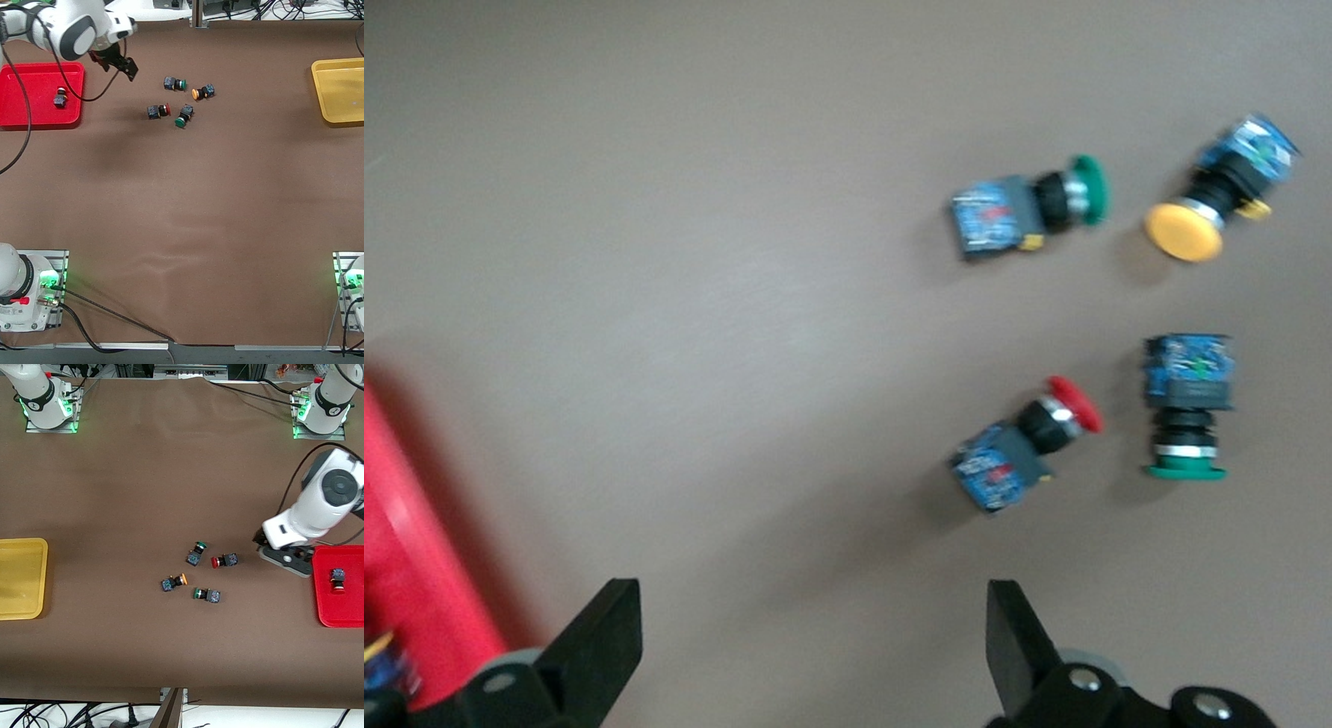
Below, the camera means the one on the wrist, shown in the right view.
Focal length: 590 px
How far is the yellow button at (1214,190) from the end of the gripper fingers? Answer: I estimate 294 mm.
